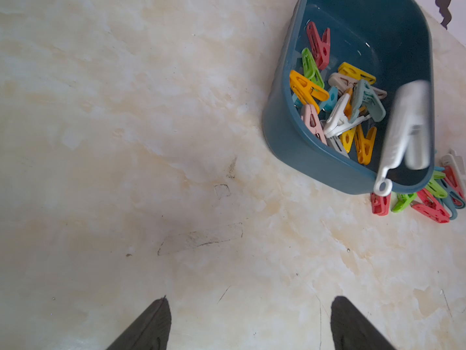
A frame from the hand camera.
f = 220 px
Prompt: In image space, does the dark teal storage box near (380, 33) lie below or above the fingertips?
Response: above

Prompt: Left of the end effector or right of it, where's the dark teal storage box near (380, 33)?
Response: right

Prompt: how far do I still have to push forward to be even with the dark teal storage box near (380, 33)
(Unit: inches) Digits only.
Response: 11.1

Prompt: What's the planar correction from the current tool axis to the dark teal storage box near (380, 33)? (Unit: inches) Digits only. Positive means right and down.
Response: (7.0, -5.1)

